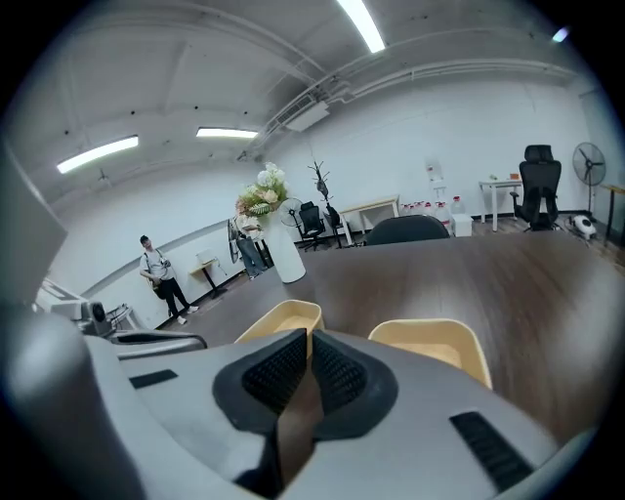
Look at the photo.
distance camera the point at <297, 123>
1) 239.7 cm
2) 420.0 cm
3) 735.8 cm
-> 1
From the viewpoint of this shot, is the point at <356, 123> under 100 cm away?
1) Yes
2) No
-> 2
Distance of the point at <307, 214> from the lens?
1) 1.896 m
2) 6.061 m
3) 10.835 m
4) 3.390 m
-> 4
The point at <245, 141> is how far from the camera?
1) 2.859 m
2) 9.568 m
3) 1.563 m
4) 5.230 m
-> 1
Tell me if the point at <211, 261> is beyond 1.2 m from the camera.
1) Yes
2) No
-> 1
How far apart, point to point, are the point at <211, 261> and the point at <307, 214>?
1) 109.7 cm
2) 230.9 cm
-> 2
